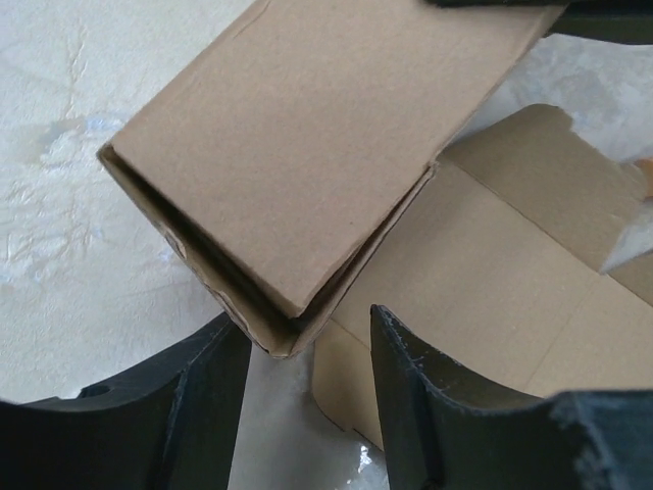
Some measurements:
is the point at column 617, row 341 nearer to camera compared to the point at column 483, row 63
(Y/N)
N

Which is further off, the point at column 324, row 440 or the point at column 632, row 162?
the point at column 632, row 162

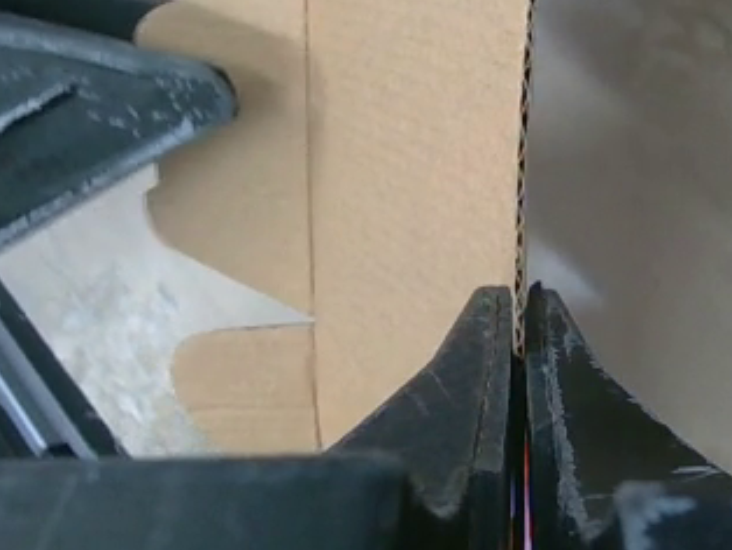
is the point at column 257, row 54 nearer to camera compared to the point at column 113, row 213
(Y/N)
Y

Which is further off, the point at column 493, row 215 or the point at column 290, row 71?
the point at column 290, row 71

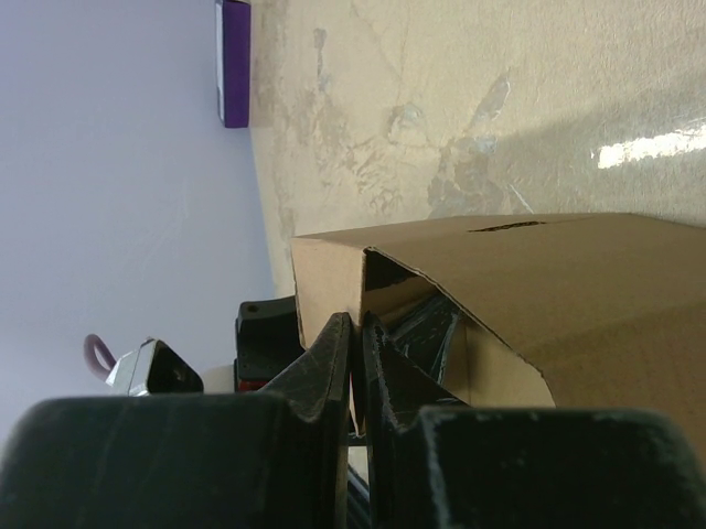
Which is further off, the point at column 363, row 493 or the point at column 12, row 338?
the point at column 12, row 338

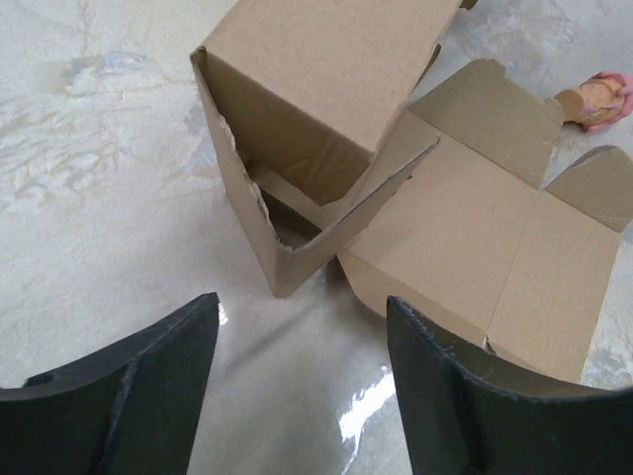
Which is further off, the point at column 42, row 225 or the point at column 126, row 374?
the point at column 42, row 225

